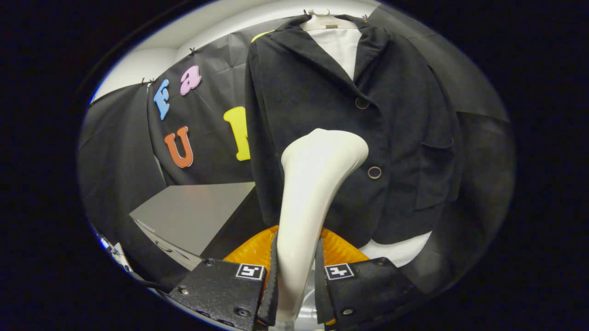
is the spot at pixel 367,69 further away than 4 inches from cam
Yes.

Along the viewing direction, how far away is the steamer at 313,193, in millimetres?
121

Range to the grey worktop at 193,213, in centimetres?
29

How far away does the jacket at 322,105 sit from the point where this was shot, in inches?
9

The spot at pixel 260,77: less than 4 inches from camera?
No.

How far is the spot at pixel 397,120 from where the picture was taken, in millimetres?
194

